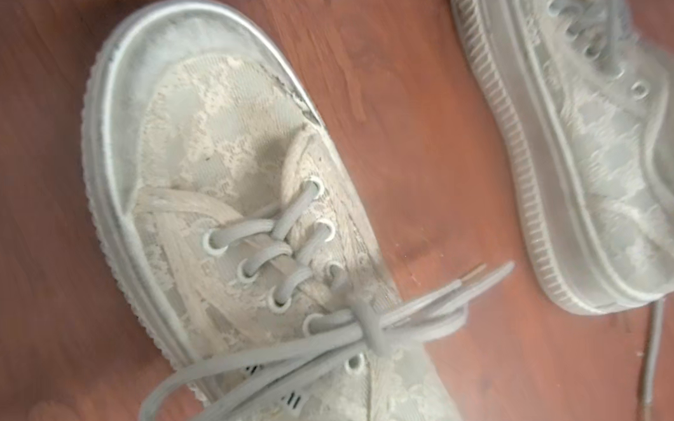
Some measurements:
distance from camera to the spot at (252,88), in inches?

6.8 inches

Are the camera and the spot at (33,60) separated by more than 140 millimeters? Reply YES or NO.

YES

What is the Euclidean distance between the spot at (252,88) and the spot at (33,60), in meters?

0.099 meters

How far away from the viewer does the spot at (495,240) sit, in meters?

0.248 meters

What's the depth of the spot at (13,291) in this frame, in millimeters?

176 millimeters

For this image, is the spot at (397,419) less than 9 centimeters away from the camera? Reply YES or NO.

NO

